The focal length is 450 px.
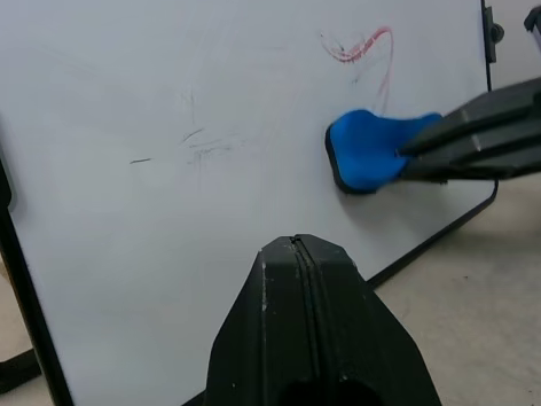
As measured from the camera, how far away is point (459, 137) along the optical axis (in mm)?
190

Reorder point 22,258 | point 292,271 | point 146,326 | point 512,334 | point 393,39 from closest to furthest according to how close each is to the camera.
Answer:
point 292,271
point 22,258
point 146,326
point 512,334
point 393,39

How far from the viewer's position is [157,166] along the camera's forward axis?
141 mm

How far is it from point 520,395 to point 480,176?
3.57 inches

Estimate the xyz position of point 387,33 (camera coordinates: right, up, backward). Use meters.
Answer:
(0.055, 0.079, -0.215)

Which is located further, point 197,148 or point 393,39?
point 393,39

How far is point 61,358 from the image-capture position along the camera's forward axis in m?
0.125

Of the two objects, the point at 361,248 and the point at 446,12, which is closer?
the point at 361,248

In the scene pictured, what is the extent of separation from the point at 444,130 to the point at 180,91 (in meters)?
0.110

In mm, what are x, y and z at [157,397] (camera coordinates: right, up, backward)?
(-37, -64, -145)

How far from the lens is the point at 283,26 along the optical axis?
0.173 meters

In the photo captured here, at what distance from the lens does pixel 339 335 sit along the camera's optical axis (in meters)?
0.063

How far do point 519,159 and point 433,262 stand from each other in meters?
0.072

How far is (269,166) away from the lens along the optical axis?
0.561ft

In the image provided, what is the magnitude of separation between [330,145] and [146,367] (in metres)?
0.112

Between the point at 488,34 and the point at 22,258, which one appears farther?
the point at 488,34

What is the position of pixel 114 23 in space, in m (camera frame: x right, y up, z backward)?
(-0.046, 0.053, -0.131)

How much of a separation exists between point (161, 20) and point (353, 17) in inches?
3.71

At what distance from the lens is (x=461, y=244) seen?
254 mm

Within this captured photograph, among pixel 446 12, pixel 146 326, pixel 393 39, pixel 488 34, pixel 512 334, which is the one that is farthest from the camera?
pixel 488 34

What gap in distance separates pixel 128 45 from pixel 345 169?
0.098 m

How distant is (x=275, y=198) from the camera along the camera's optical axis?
17.3 cm

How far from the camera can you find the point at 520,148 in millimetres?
189
